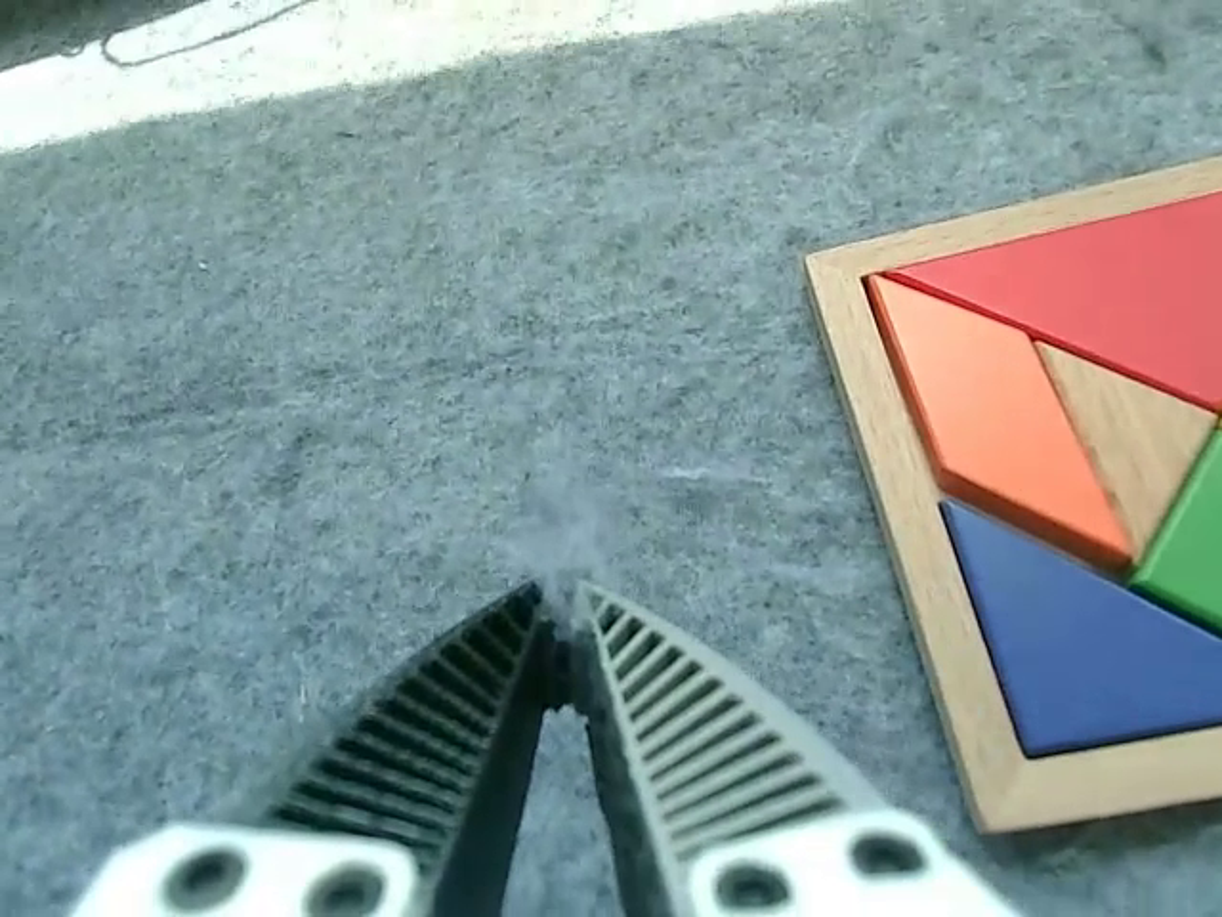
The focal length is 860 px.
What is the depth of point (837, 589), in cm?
16.6
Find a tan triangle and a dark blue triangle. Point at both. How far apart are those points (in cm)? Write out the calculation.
Tan triangle: pixel (1142, 438), depth ≈ 15.7 cm
Dark blue triangle: pixel (1096, 667), depth ≈ 14.3 cm
Gap in the image plane ≈ 4.2 cm
Depth gap = 15.7 − 14.3 = 1.4 cm
Straight-line distance = √(gap in the image plane² + depth gap²) = √(4.2² + 1.4²) = 4.4 cm
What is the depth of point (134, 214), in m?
0.251
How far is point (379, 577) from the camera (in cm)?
18.4
